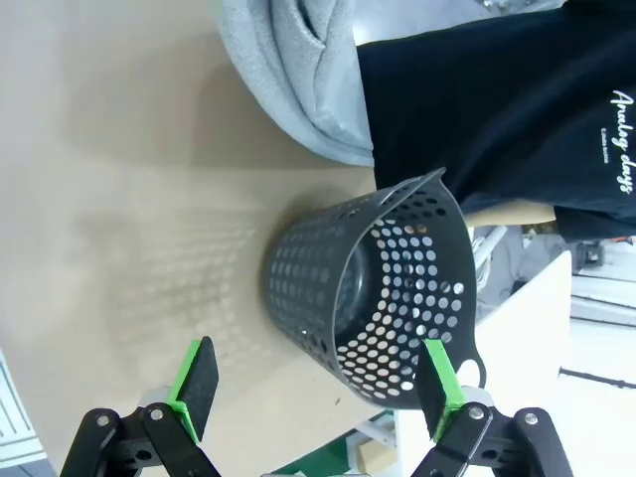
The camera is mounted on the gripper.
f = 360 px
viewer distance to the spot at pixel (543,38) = 14 inches
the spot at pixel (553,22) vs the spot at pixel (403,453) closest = The spot at pixel (553,22)
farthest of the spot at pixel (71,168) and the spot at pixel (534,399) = The spot at pixel (534,399)
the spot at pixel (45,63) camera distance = 12 inches
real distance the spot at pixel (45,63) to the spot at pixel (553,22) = 25 inches
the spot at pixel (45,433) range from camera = 12 inches
